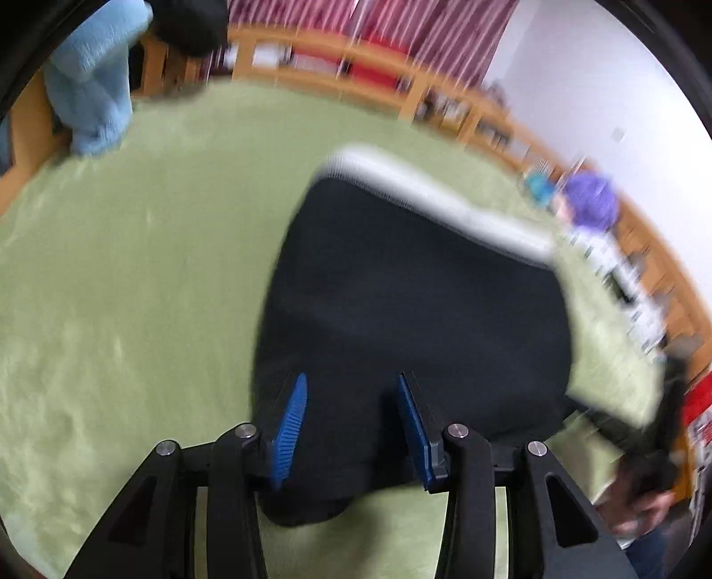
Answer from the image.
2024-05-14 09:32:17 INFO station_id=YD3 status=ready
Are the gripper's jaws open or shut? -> Open.
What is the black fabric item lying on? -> It is lying on a light green, bed-like surface.
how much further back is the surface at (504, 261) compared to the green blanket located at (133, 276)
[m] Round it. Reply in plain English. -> It's 0.07 m farther away.
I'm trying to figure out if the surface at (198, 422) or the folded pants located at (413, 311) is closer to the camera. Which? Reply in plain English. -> The surface at (198, 422) is in front.
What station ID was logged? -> The logged station ID is YD3.
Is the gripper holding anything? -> It doesn't appear to be gripping anything, though its fingertips are over or against the black fabric.
